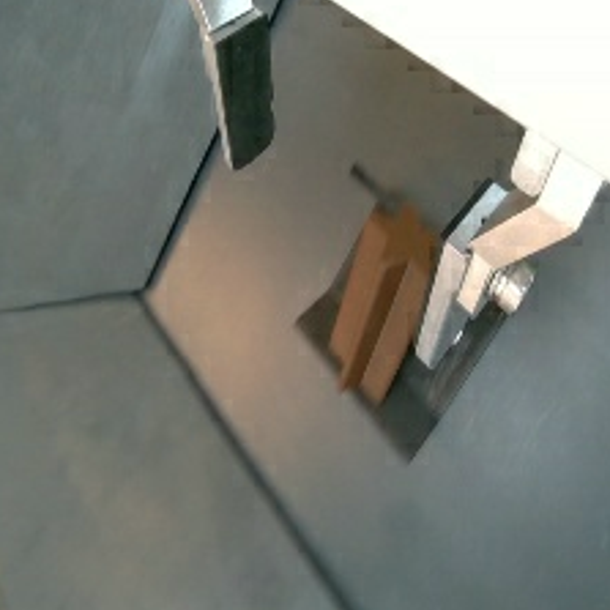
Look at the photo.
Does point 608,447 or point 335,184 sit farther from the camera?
point 335,184
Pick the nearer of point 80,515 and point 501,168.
point 501,168
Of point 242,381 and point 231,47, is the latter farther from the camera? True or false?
false
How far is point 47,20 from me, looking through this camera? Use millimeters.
375 mm
